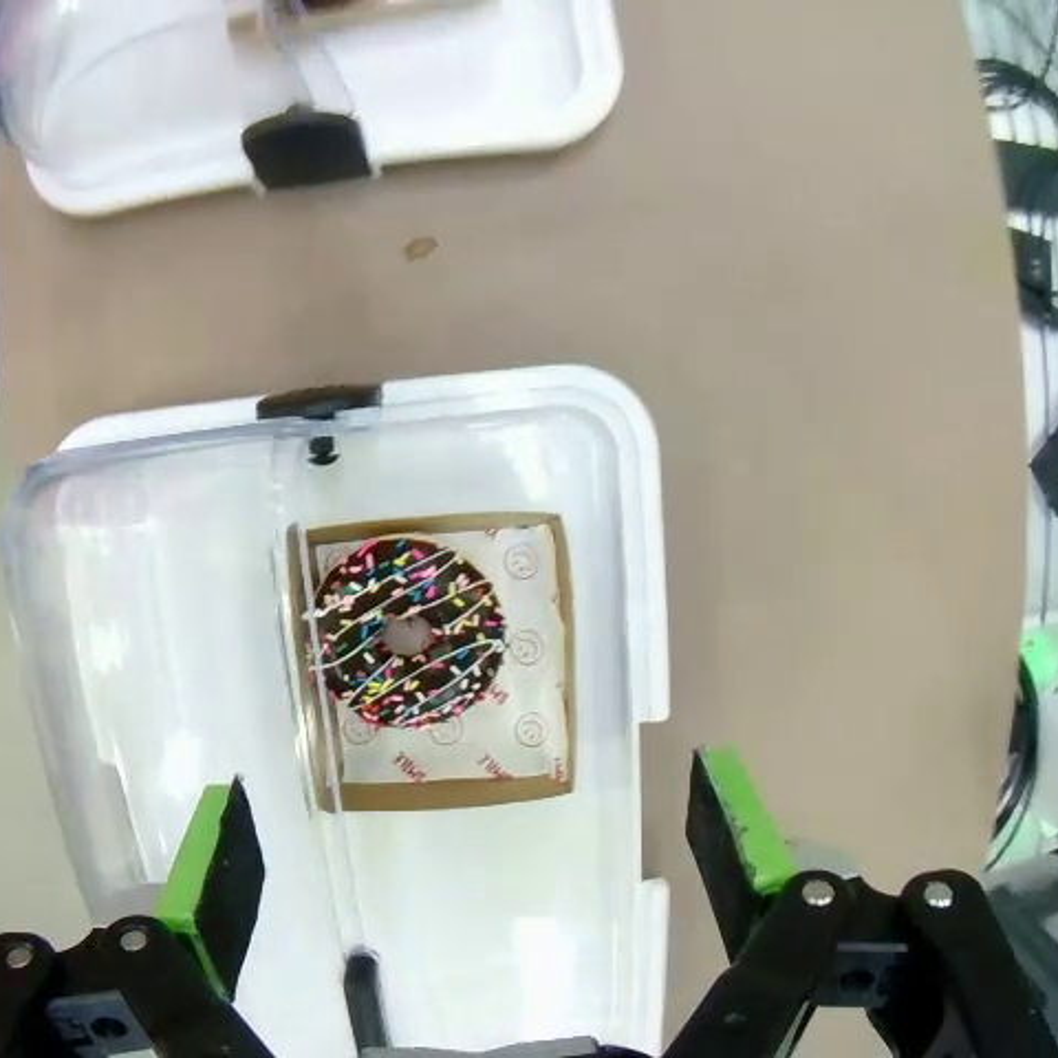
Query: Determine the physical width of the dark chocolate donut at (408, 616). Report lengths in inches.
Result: 3.4 in
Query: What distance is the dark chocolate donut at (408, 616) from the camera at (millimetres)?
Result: 363 mm
